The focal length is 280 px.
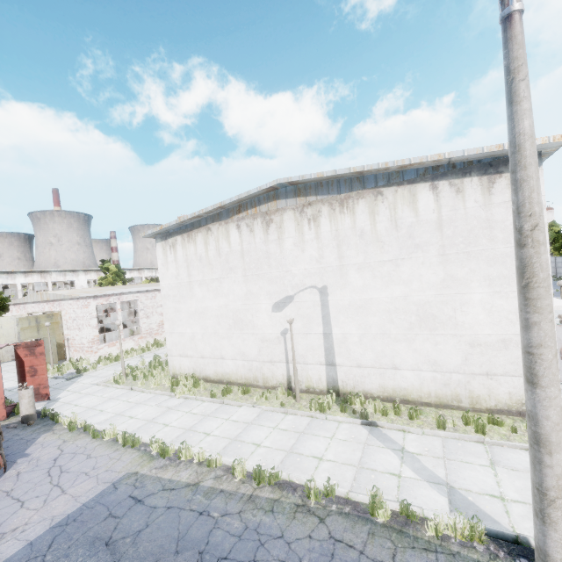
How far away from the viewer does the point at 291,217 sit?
11.8m

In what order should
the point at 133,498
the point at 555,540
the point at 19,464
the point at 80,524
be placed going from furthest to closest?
the point at 19,464, the point at 133,498, the point at 80,524, the point at 555,540

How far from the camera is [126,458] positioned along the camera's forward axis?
28.3ft

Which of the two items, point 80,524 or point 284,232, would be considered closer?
point 80,524

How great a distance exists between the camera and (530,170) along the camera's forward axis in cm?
405

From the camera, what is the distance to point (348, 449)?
8000 millimetres

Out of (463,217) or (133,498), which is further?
(463,217)

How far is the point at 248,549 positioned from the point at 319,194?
10.6m

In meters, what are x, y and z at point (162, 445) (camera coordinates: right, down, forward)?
(-3.80, 5.30, 9.05)

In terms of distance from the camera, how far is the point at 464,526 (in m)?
5.10

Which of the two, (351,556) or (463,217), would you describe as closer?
(351,556)

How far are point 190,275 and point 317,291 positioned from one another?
6.98 metres

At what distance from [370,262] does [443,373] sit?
14.9ft

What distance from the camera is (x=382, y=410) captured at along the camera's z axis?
9.58 meters

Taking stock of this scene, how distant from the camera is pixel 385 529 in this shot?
18.0 feet

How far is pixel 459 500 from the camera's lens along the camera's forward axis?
19.5 ft

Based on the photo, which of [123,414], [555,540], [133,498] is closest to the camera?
[555,540]

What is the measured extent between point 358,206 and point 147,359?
59.6ft

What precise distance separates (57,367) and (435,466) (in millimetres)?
22978

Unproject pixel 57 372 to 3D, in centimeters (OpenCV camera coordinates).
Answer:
(-1536, 631, 1931)

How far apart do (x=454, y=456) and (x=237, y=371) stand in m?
9.12

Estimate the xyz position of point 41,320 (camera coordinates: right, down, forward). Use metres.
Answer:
(-18.49, 3.09, 21.72)

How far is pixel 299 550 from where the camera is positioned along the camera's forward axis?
17.2 ft
